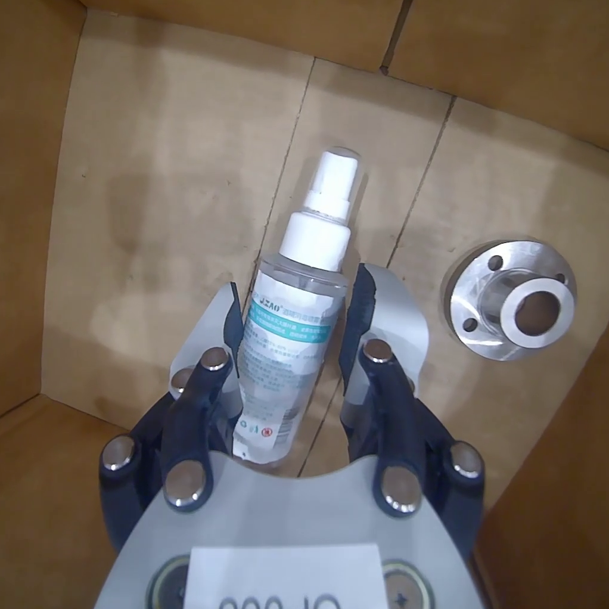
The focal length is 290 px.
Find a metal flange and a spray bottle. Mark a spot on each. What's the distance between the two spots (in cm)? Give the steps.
Metal flange: at (472, 282), depth ≈ 12.6 cm
Spray bottle: at (314, 235), depth ≈ 10.7 cm
Difference across the image ≈ 7.5 cm
Depth difference = 12.6 - 10.7 = 1.9 cm
Straight-line distance = √(difference across the image² + depth difference²) = √(7.5² + 1.9²) = 7.7 cm
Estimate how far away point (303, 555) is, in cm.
5.0
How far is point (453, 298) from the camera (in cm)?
12.9
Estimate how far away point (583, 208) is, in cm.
11.9
